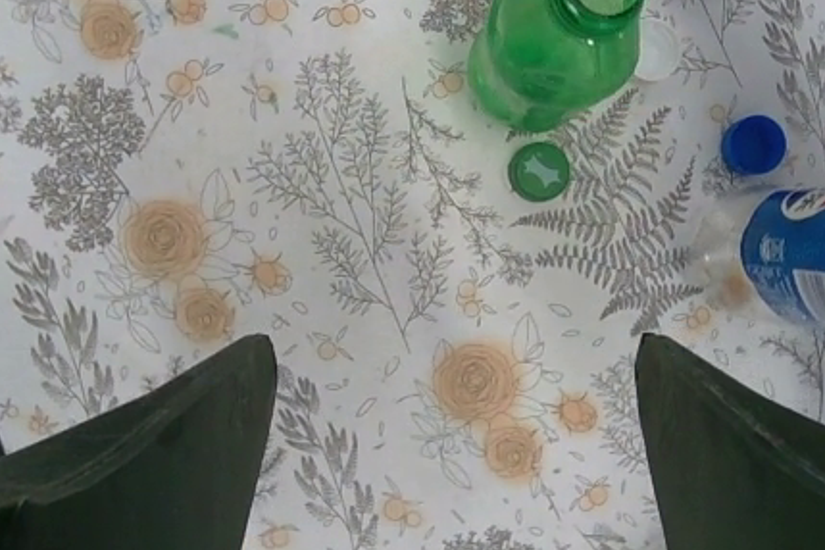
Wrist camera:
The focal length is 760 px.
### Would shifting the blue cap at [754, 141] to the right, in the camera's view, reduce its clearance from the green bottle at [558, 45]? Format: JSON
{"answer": "no"}

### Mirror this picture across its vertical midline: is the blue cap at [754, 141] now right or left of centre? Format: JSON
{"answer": "left"}

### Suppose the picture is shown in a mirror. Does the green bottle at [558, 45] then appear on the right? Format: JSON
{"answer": "no"}

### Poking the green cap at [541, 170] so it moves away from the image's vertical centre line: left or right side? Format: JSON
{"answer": "left"}

